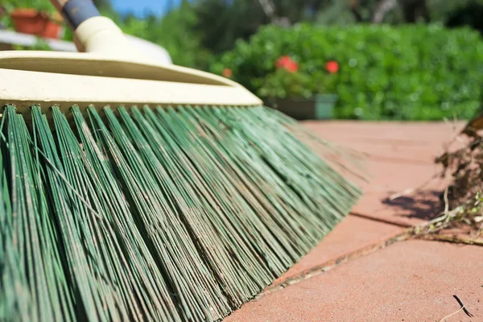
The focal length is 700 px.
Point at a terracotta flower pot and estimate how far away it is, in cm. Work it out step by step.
Pixel: (35, 23)
Edges: (10, 14), (61, 32)
Size in the image = sqrt((61 - 10)^2 + (32 - 14)^2) = 54 px
Real size ≈ 29.0 cm
Distance = focal length * real size / size in the image = 700 * 29.0 / 54 = 375.9 cm
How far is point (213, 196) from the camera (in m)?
1.675
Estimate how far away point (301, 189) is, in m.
1.850
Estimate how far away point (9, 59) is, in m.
1.588
